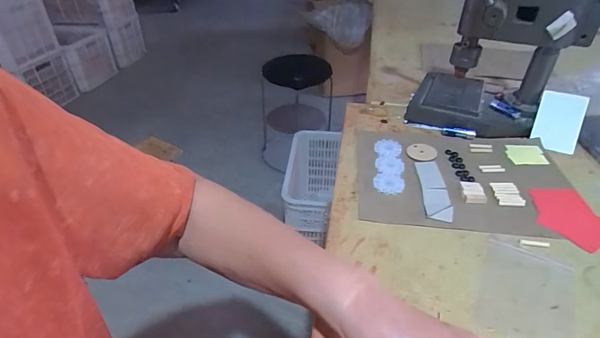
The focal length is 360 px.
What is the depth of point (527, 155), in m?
0.518
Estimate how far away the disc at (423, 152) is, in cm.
52.2
